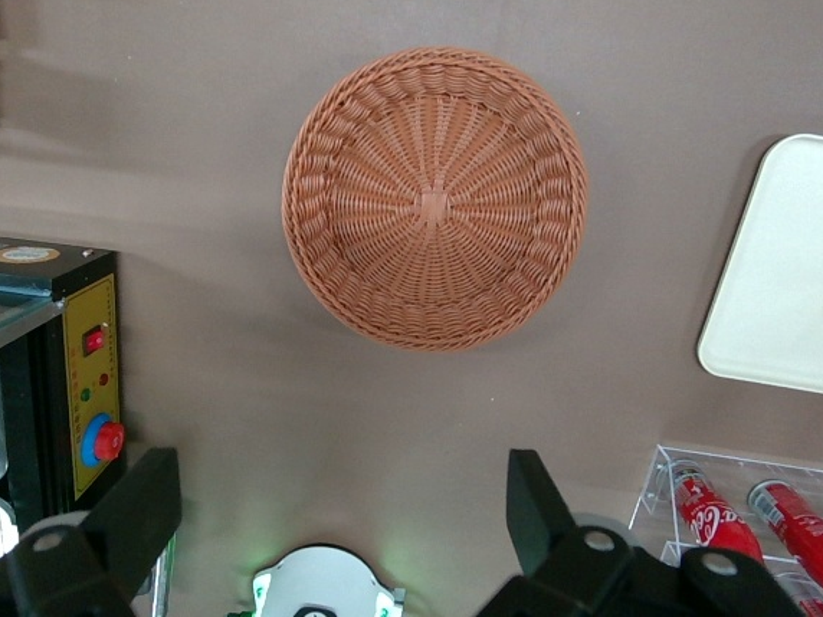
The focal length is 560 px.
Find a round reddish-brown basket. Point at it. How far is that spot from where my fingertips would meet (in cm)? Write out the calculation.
Where the fingertips would meet: at (348, 458), depth ~ 16.3 cm
Round reddish-brown basket: at (435, 184), depth ~ 57.5 cm
Ahead = object depth - fingertip depth = 57.5 - 16.3 = 41.2 cm
Right of the fingertips ~ 5.9 cm
Down from the fingertips ~ -15.0 cm
Straight-line distance = sqrt(ahead**2 + right**2 + down**2) = sqrt(41.2**2 + 5.9**2 + (-15.0)**2) = 44.2 cm
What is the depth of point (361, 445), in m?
0.67
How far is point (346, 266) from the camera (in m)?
0.59
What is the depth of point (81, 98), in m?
0.58
